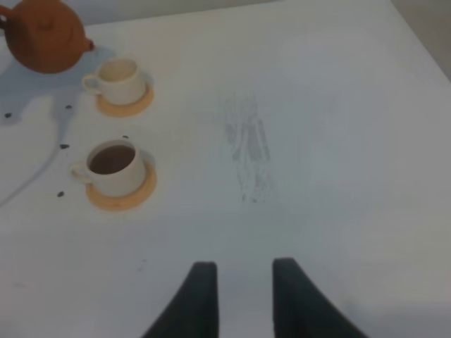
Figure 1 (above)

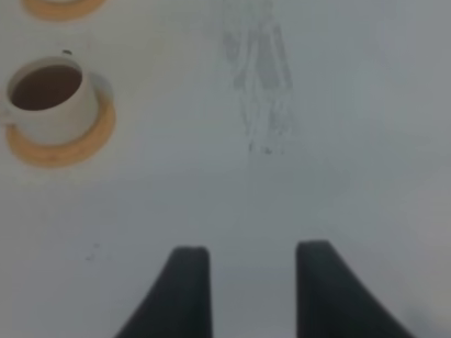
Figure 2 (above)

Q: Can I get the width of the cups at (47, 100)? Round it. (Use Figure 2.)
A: Around 5 centimeters, I'd say.
